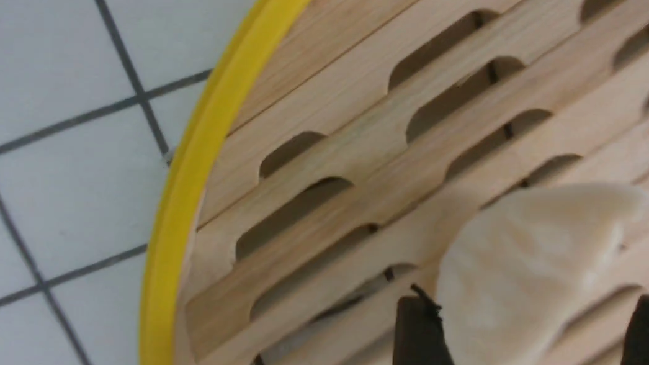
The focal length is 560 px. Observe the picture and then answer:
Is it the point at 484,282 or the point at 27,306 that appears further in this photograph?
the point at 27,306

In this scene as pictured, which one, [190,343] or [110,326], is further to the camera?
[110,326]

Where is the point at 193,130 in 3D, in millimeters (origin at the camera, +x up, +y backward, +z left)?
(9, -93, 22)

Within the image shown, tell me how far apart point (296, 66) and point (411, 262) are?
0.054 meters

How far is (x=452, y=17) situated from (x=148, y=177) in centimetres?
8.9

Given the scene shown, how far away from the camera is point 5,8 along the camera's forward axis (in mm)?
142

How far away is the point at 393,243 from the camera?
0.136 m

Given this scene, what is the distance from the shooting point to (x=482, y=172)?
0.137 metres

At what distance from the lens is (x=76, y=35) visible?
5.72 inches

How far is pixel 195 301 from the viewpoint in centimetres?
13.1

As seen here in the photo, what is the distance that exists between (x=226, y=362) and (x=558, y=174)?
0.093 meters

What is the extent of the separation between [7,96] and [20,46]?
14mm

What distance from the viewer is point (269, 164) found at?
131 mm

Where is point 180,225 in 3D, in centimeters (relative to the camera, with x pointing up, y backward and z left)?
(-0.7, -9.6, 2.5)

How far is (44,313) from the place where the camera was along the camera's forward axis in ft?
0.517

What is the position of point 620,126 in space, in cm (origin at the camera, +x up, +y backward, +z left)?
(1.4, -13.9, -7.2)

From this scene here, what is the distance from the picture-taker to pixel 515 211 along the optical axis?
0.129m

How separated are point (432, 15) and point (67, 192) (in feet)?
0.345

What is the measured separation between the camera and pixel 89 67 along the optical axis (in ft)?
0.482

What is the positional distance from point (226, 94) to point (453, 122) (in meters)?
0.063
